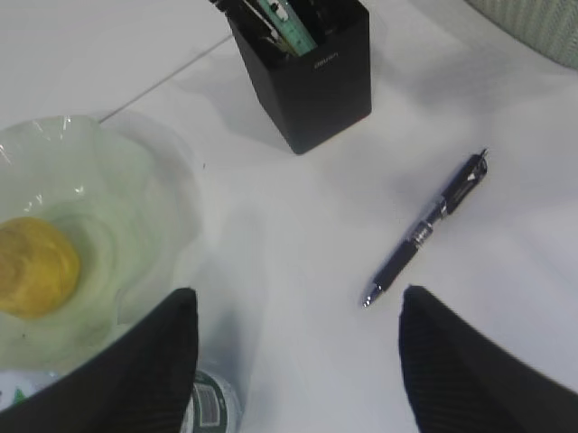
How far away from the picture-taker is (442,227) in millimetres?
321

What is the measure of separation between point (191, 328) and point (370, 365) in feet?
0.69

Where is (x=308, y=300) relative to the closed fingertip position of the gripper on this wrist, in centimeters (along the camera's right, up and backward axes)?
(1.1, -3.9, -19.6)

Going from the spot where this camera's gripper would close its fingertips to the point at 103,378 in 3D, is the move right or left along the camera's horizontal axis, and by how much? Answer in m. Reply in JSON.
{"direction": "left", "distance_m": 0.034}

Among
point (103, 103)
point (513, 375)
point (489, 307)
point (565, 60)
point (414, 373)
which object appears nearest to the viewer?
point (513, 375)

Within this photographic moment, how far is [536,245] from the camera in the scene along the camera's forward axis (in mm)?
305

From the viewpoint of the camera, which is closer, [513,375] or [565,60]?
[513,375]

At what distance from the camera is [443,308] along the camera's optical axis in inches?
4.08

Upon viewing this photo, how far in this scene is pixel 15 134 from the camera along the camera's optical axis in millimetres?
362

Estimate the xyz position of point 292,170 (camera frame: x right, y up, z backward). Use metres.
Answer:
(0.002, 0.026, -0.364)

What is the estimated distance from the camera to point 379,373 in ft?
0.95

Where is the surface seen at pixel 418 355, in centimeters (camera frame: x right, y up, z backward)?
(3.0, -3.6, -10.3)

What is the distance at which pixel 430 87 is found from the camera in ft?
1.23

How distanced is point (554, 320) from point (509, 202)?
0.08m

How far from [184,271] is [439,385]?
276 millimetres

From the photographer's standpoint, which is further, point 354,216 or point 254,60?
point 354,216

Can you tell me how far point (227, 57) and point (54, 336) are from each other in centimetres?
28.3

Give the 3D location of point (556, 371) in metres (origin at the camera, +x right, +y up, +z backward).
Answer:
(0.162, -0.103, -0.272)

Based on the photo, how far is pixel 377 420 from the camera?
0.28 m

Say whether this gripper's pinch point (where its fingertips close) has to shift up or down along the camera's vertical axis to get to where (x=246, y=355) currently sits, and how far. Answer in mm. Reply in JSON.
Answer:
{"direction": "down", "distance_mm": 75}

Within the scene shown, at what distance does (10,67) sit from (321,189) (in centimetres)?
36.9

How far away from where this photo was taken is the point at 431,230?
313mm

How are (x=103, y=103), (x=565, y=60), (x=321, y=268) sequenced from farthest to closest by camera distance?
1. (x=103, y=103)
2. (x=565, y=60)
3. (x=321, y=268)

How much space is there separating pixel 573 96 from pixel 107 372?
385mm

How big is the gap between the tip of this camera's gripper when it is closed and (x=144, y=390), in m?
0.05

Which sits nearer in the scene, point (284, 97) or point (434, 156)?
point (284, 97)

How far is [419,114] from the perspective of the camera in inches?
14.36
